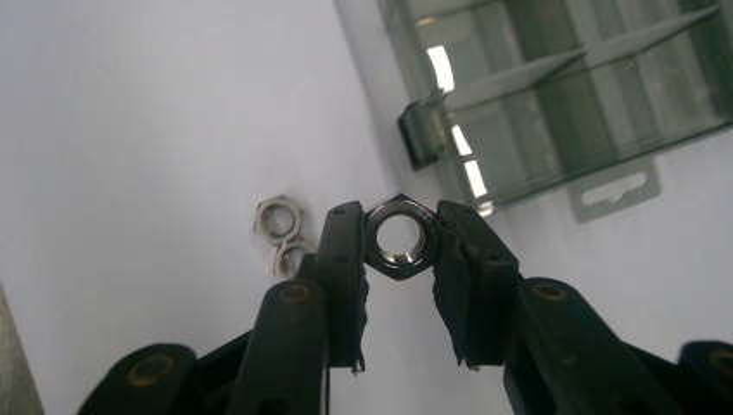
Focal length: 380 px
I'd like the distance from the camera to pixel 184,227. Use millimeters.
about 174 millimeters
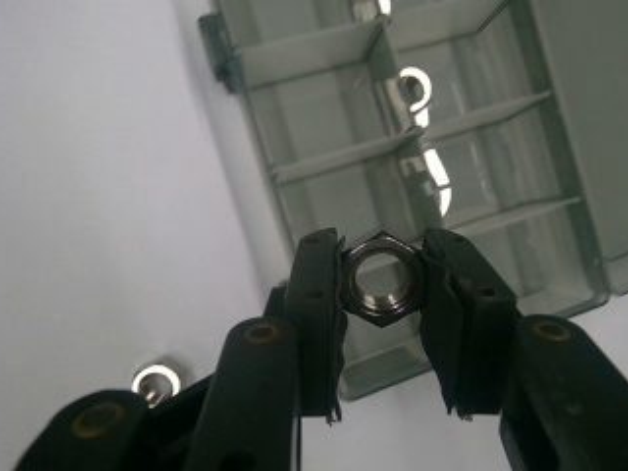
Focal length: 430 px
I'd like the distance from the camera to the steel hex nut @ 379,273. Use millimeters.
about 212 millimeters
